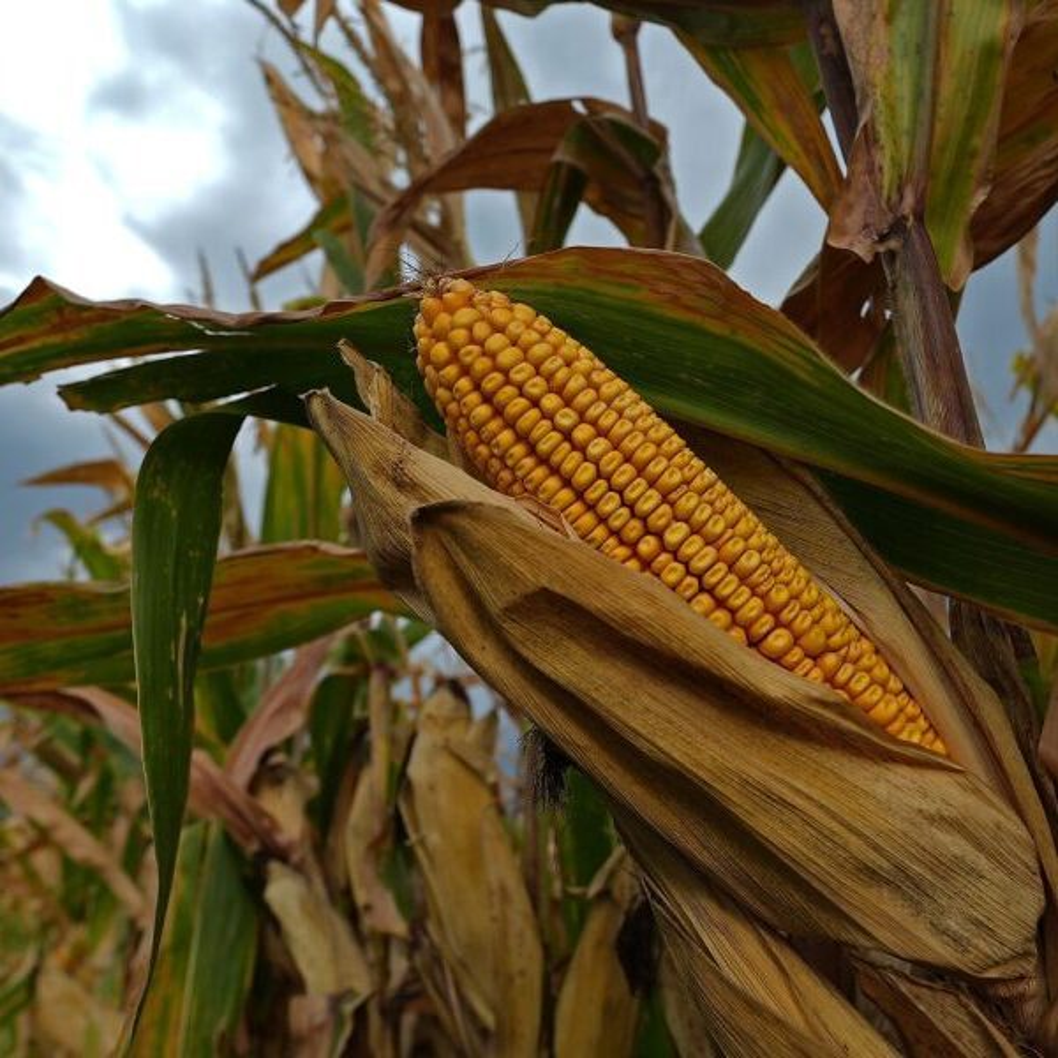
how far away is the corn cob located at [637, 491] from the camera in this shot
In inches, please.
16.7

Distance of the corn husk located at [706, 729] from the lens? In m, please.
0.399

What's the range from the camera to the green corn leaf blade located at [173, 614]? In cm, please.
53.9

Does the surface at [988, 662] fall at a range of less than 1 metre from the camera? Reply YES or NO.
YES

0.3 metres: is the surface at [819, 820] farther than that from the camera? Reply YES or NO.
YES

